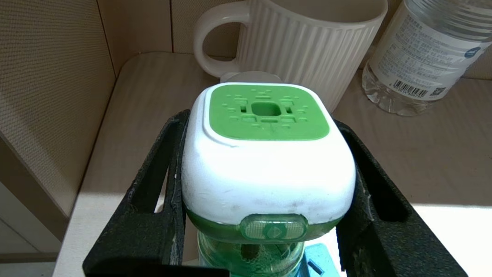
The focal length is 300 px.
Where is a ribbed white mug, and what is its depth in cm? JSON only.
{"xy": [306, 37], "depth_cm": 18.7}
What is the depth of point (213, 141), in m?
0.080
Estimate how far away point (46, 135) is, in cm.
16.0
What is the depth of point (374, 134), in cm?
26.3
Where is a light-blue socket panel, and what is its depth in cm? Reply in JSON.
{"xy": [318, 265], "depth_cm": 15.2}
